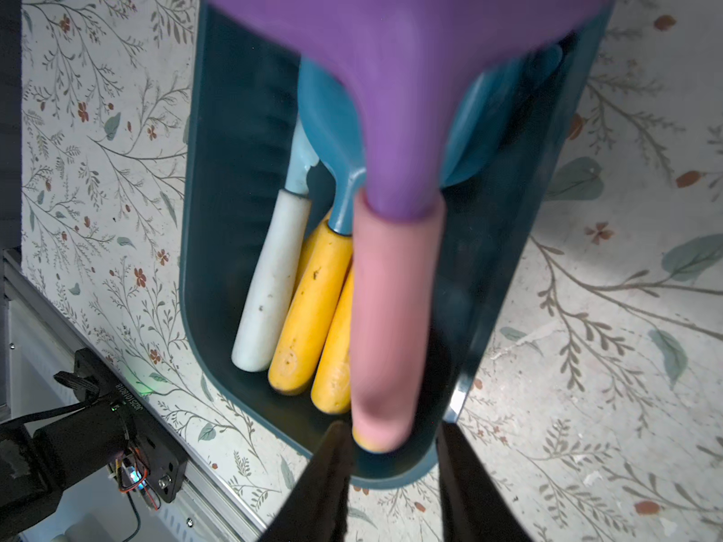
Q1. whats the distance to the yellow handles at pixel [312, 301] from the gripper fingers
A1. 8.8 centimeters

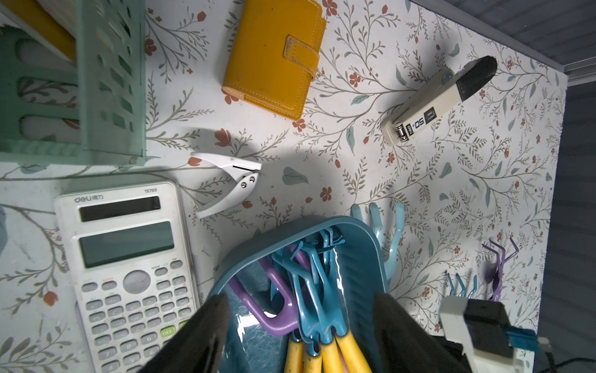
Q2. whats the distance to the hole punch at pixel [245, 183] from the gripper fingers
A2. 11.6 centimeters

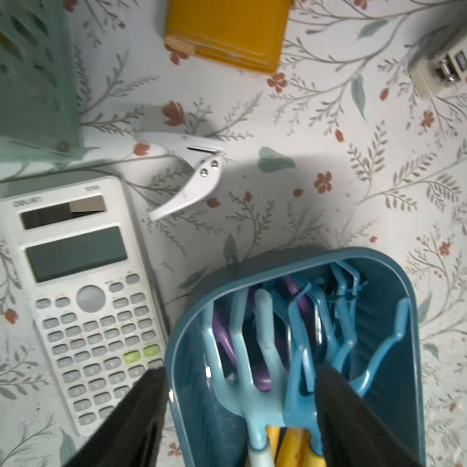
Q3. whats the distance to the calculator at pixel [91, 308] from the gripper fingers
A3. 12.8 centimeters

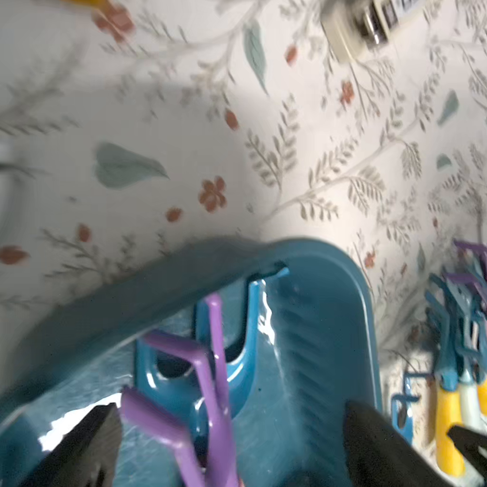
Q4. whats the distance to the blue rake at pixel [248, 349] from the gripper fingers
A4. 9.5 centimeters

